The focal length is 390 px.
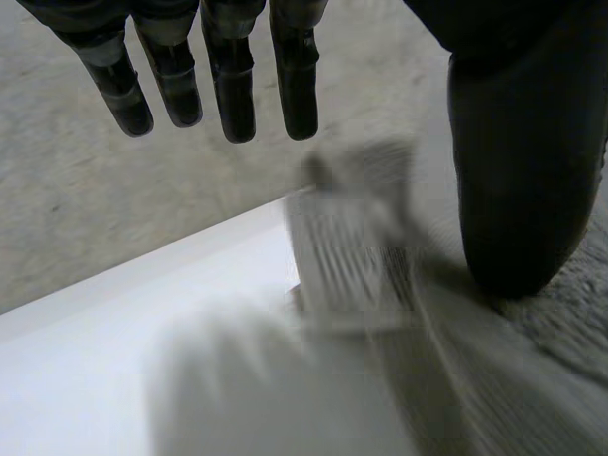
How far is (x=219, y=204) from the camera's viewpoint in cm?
59.0

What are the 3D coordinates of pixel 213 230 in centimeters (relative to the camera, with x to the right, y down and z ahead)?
(-13.1, 0.4, 56.6)

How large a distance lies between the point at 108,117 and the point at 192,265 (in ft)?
0.758

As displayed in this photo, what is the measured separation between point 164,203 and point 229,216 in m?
0.096

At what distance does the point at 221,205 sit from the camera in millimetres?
591

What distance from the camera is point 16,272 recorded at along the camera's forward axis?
0.487 meters

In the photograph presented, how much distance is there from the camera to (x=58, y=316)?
0.426m

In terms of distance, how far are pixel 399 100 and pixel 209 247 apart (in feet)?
1.443

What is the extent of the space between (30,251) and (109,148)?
0.165 metres

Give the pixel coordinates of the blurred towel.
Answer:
(360, 261)

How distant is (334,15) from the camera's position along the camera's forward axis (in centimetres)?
63.3

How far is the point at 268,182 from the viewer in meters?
0.619

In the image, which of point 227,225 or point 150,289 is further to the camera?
point 227,225

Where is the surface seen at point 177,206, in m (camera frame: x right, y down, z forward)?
(-0.183, -0.031, 0.564)

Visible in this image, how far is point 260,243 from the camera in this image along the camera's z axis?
1.538ft

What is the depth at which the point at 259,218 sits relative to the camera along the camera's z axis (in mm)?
556

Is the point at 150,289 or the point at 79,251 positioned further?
the point at 79,251
